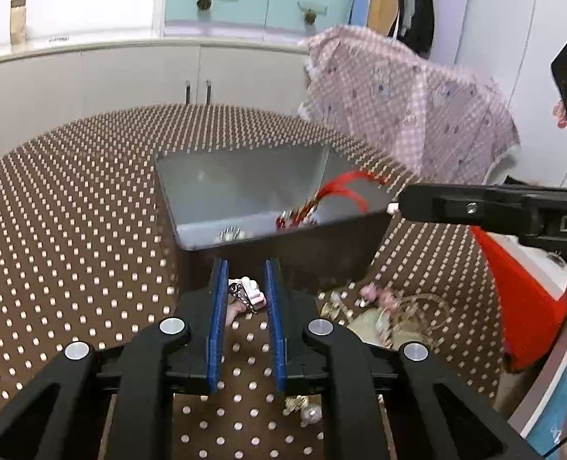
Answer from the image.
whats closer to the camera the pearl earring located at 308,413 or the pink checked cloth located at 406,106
pearl earring
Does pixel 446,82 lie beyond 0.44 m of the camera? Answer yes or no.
yes
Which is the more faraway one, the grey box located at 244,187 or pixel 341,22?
pixel 341,22
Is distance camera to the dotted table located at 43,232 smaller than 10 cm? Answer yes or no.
no
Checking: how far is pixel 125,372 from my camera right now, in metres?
0.060
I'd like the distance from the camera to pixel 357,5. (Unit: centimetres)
98.0
